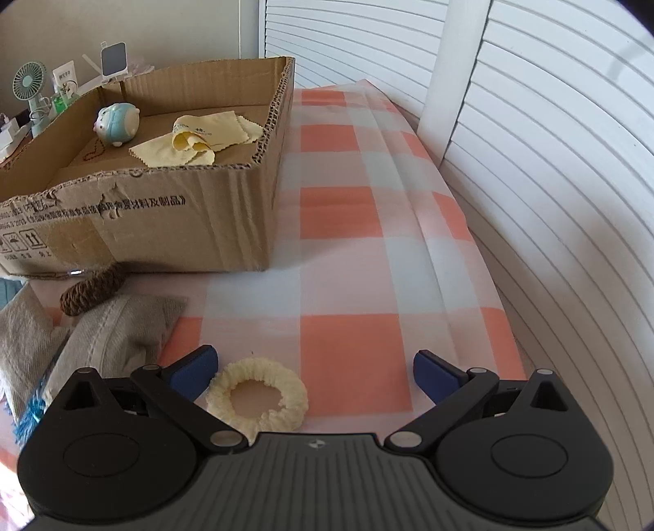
In this image, the depth of the cardboard box at <172, 221> is roughly 13.9 cm.
Along the camera's viewing axis, the yellow cloth at <196, 139> is 21.5 cm out.
In camera coordinates, the surface at <67, 391> has a depth of 6.3 cm.
The picture puts the brown scrunchie at <92, 292> at a depth of 13.4 cm.
In this image, the depth of the cream scrunchie at <258, 398> is roughly 13.8 cm.
The blue plush toy at <117, 123> sits 22.4 cm from the camera.
Seen from the camera, the surface at <229, 276> lies at a depth of 17.9 cm.
